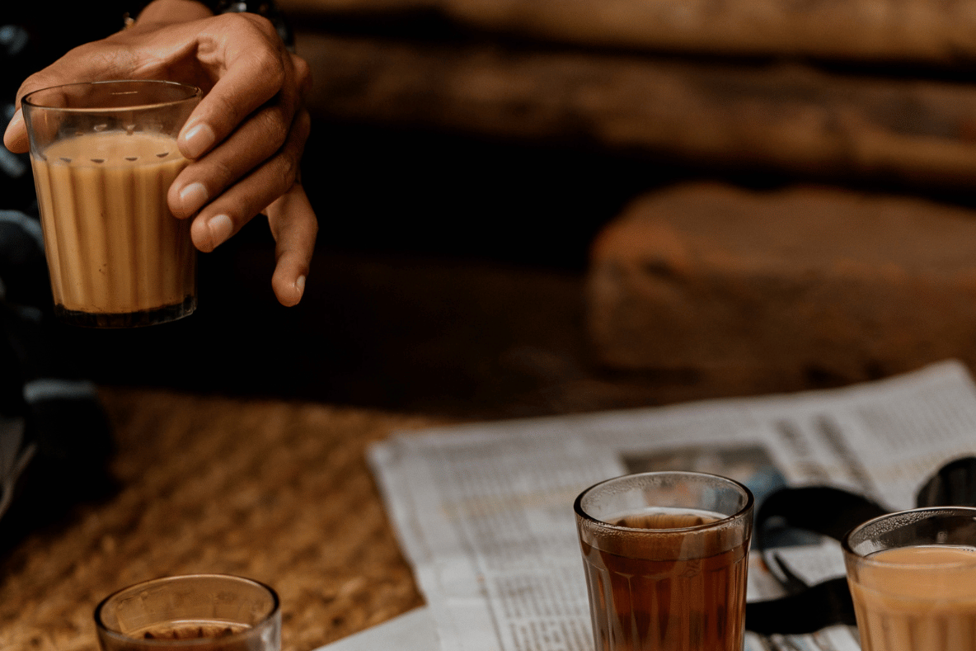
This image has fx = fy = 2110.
Measured along its longest side, the tea glass rim near column 188, row 641 is about 5.7 cm.
Measured from the camera, the glass of dark tea near column 666, row 598 is 70.1 cm away.
